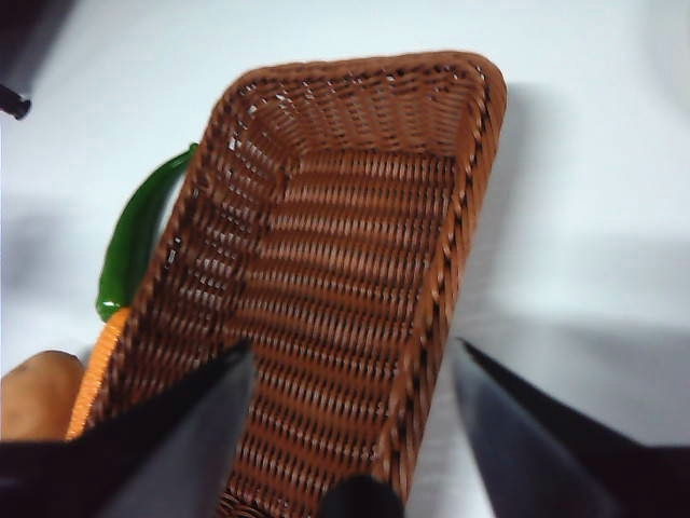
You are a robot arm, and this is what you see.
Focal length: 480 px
### How much distance separates the camera from the spot at pixel <439, 138>?
29.4 cm

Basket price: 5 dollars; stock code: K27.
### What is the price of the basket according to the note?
The basket's price is 5 dollars.

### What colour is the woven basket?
The woven basket is reddish brown.

### 23 cm: is the basket @ <334, 270> farther than that from the camera?
yes

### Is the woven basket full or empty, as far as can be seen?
It looks empty

### Estimate how far from the lens the spot at pixel <654, 401> is.
22.2 cm

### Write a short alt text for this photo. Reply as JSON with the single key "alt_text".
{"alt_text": "A brown wicker basket on a white surface, with a long green vegetable and other produce-like items to its left."}

